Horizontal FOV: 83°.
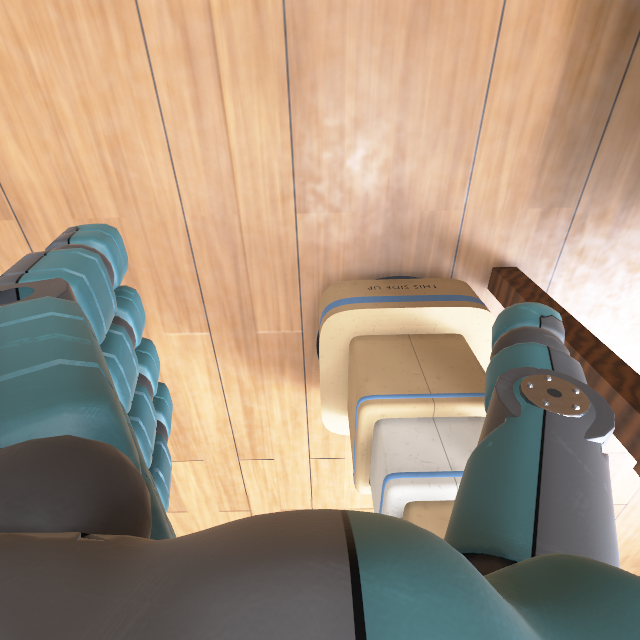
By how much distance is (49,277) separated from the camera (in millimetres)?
96

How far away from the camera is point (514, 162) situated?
3.134 feet

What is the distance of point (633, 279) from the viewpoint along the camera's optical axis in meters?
1.14

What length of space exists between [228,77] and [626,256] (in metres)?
1.24

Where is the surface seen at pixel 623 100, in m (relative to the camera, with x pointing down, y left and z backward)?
(-0.539, -0.745, -0.881)

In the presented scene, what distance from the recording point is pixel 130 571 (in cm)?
3.3

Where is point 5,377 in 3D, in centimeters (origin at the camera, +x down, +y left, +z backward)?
(0.9, 5.0, -5.8)

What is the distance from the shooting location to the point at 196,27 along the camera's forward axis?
2.630ft

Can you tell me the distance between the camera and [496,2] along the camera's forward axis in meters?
0.78

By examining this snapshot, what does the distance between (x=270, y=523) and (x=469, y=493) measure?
0.07 meters

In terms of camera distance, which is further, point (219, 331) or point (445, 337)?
point (219, 331)

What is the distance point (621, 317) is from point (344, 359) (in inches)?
38.34

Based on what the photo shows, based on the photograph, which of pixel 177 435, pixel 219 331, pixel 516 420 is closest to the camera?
pixel 516 420

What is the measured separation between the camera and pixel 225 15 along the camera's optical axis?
79.1 centimetres

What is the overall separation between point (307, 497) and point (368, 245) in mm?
1320

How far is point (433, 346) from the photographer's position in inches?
37.79

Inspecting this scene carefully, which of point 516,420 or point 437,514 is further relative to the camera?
point 437,514

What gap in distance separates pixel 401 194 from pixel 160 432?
38.16 inches

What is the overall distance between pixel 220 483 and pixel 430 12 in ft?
6.12

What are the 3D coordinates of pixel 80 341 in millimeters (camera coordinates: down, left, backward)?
(4, 47, -70)

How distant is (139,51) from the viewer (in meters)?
0.82

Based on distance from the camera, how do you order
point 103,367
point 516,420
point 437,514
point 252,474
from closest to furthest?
point 103,367 → point 516,420 → point 437,514 → point 252,474

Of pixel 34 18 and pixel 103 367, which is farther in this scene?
pixel 34 18
